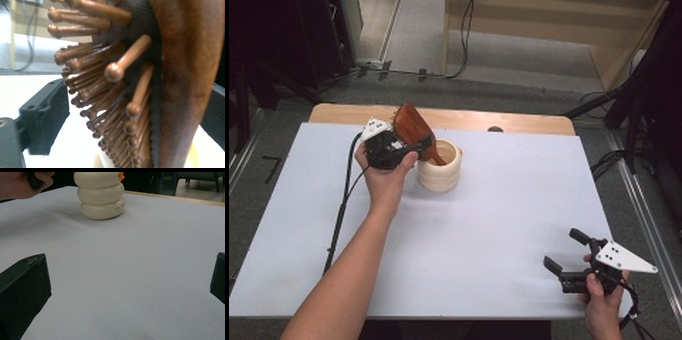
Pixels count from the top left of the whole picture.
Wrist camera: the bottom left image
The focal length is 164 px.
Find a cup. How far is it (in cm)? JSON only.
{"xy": [100, 198], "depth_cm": 32.8}
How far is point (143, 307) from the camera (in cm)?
16.4
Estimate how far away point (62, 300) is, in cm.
18.0
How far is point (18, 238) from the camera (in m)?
0.319
